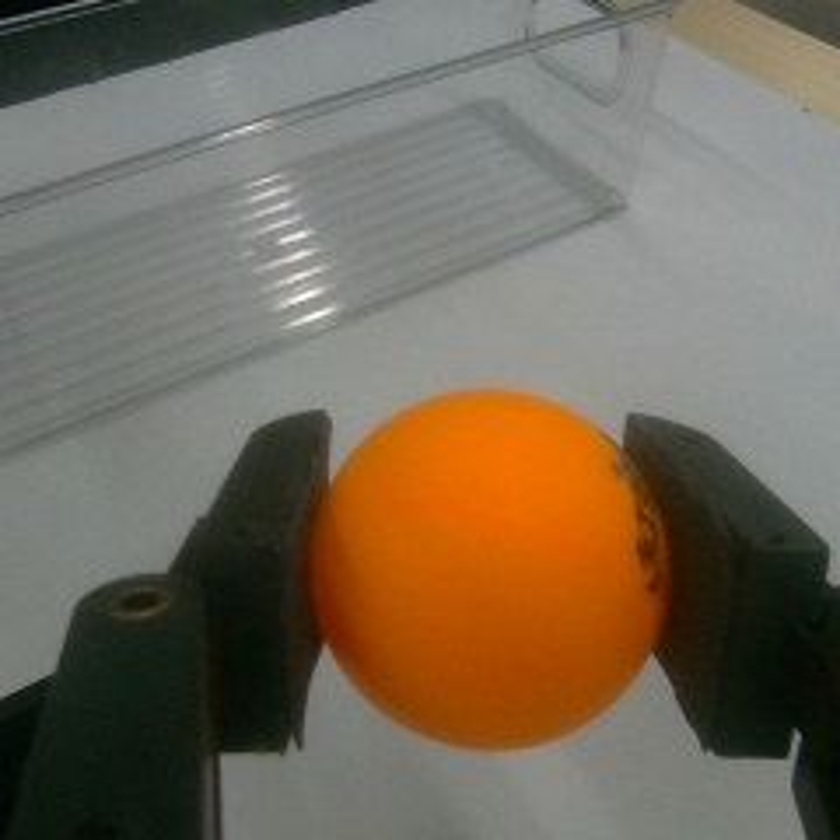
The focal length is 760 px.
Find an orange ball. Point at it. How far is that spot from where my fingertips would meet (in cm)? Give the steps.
Where the fingertips would meet: at (464, 464), depth ≈ 11.2 cm
Orange ball: at (491, 575), depth ≈ 6.4 cm
Ahead = object depth - fingertip depth = 6.4 - 11.2 = -4.8 cm
Right of the fingertips ≈ -0.2 cm
Down from the fingertips ≈ 0.6 cm
Straight-line distance = √(ahead² + right² + down²) = √((-4.8)² + (-0.2)² + 0.6²) = 4.8 cm
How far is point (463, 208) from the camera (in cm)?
27.5
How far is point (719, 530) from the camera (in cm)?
6.9
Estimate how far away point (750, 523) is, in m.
0.068
